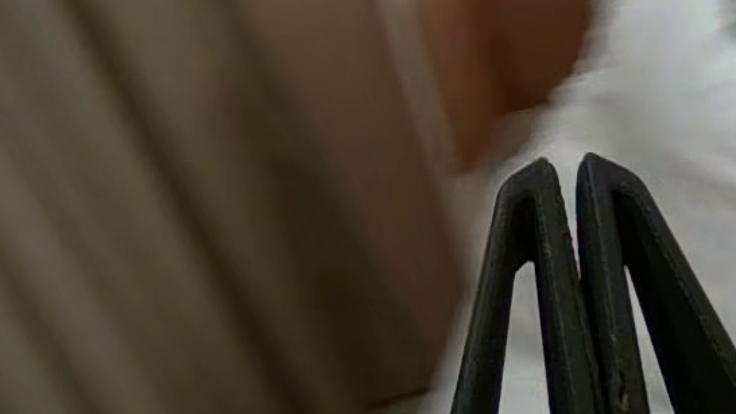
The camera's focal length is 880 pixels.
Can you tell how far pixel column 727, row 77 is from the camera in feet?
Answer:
2.7 ft
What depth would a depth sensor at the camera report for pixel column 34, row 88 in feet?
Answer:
4.5 ft
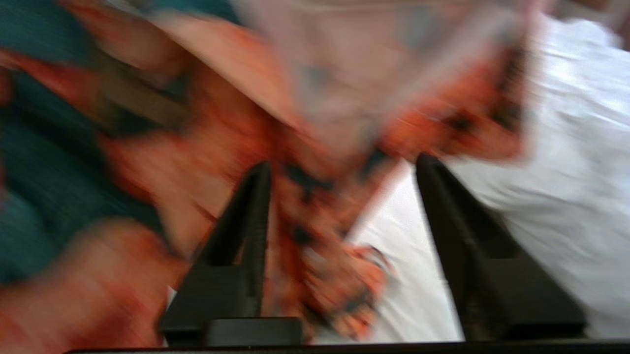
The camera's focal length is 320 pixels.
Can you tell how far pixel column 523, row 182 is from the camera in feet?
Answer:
3.3 ft
